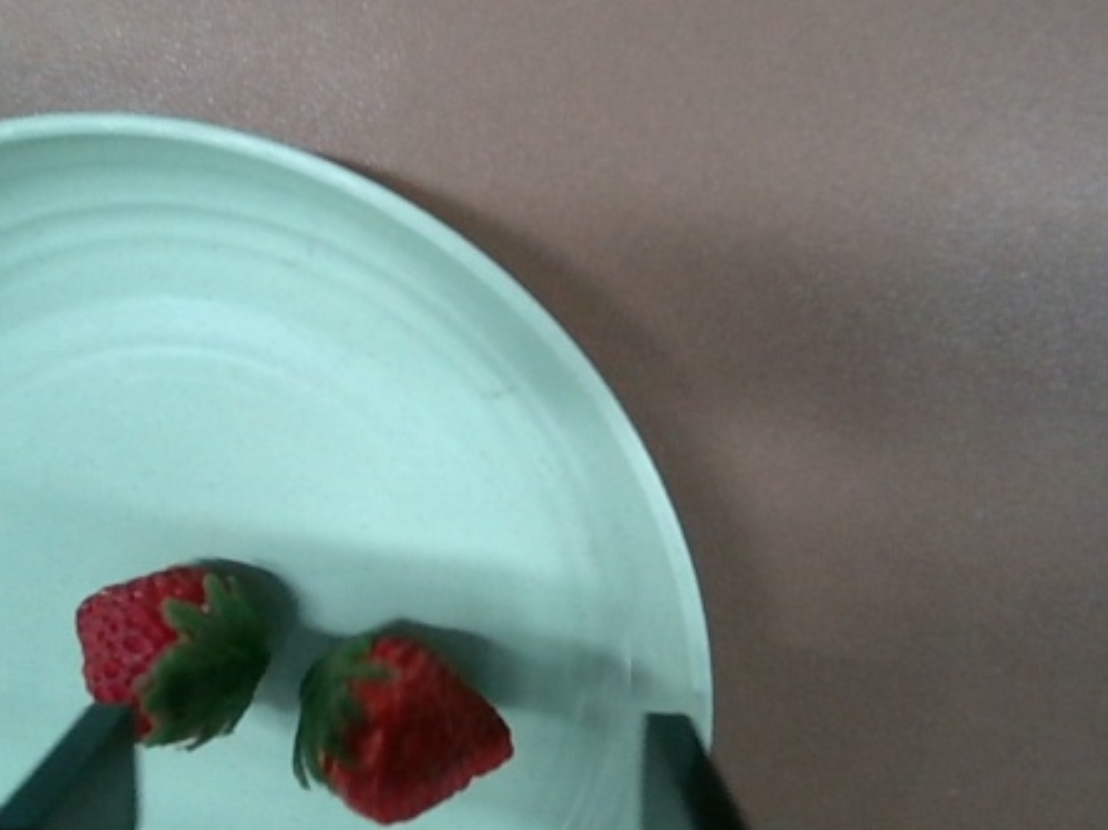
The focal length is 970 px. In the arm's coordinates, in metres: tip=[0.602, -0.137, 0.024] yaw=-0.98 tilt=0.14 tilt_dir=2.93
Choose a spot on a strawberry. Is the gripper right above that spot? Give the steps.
Strawberry: pixel (396, 736)
Going straight down, the gripper lands at: (389, 775)
Offset right in the picture ≈ 0.001 m
Offset up in the picture ≈ 0.007 m
Picture right, in the arm's axes = (cos(yaw), sin(yaw)) = (cos(-0.98), sin(-0.98)) = (0.557, -0.830)
Picture up, in the arm's axes = (-sin(yaw), cos(yaw)) = (0.830, 0.557)
Move = offset right × picture right + offset up × picture up = 0.001 × (0.557, -0.830) + 0.007 × (0.830, 0.557) = (0.006, 0.003) m
Goal = tip + move = (0.602, -0.137) + (0.006, 0.003) = (0.608, -0.134) m
Distance to move = √(0.006² + 0.003²) = 0.007 m
Lined up (within 0.02 m)? 0.007 < 0.02, so yes
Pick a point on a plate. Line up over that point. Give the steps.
Plate: pixel (53, 356)
Going straight down, the gripper lands at: (389, 775)
Offset right in the picture ≈ -0.066 m
Offset up in the picture ≈ 0.070 m
Picture right, in the arm's axes = (cos(yaw), sin(yaw)) = (cos(-0.98), sin(-0.98)) = (0.557, -0.830)
Picture up, in the arm's axes = (-sin(yaw), cos(yaw)) = (0.830, 0.557)
Move = offset right × picture right + offset up × picture up = -0.066 × (0.557, -0.830) + 0.070 × (0.830, 0.557) = (0.021, 0.094) m
Goal = tip + move = (0.602, -0.137) + (0.021, 0.094) = (0.623, -0.043) m
Distance to move = √(0.021² + 0.094²) = 0.096 m
Already lined up (within 0.02 m)? 0.096 ≥ 0.02, so no
